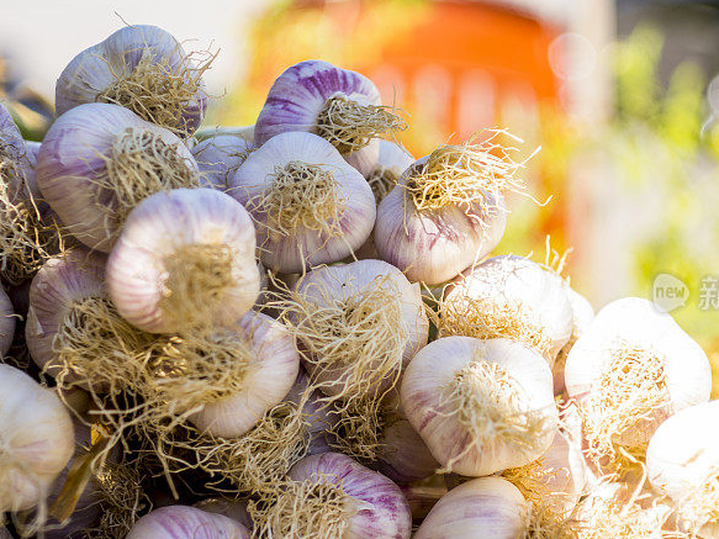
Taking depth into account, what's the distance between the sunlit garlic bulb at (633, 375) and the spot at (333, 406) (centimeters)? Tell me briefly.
About 10.2 centimeters, straight-line.
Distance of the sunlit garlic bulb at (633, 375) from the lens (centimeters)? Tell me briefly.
Looks like 36.7 centimeters.
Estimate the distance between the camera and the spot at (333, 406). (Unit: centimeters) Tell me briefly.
Around 35.9 centimeters.
